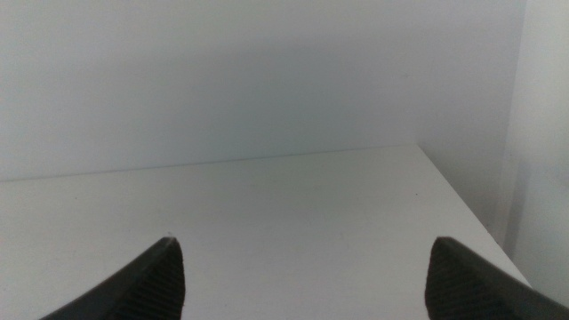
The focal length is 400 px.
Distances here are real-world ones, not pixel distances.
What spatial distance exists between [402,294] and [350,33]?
37.0 cm

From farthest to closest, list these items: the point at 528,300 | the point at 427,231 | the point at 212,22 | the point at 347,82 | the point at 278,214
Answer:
the point at 347,82 > the point at 212,22 > the point at 278,214 > the point at 427,231 > the point at 528,300

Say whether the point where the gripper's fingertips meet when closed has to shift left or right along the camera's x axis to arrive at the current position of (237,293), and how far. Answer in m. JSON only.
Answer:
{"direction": "left", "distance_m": 0.051}

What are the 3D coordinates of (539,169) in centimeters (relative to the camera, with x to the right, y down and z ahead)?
(36.1, 1.4, 57.4)

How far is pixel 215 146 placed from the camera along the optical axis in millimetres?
656

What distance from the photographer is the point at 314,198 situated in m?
0.525

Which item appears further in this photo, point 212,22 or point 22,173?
point 22,173

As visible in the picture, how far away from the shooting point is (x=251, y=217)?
1.630ft

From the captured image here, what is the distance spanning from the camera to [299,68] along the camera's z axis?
1.963 ft

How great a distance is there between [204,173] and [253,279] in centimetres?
25.1

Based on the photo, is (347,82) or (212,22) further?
(347,82)

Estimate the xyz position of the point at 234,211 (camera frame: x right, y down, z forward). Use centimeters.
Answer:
(-6.4, 6.6, 51.2)

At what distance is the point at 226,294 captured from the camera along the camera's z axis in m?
0.380

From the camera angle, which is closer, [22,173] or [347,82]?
[347,82]

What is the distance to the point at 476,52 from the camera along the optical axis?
23.46 inches

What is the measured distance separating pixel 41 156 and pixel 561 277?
0.792 meters

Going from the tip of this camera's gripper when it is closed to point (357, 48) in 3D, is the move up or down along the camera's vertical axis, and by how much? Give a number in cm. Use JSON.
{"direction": "up", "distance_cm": 19.3}

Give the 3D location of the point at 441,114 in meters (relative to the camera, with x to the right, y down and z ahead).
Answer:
(0.248, -0.071, 0.638)

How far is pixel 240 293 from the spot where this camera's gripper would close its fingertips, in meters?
0.282

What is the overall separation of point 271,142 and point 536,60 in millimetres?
399

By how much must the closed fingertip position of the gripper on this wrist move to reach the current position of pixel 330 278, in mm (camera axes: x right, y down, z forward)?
(38, 84, 270)

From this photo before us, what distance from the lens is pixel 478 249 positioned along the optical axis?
407 millimetres

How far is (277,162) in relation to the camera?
63.1 cm

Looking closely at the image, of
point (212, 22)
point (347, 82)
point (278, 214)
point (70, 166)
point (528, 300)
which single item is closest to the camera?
point (528, 300)

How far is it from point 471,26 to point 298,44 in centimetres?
24.9

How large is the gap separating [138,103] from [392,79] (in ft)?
1.278

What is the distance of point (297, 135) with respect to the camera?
65.0 centimetres
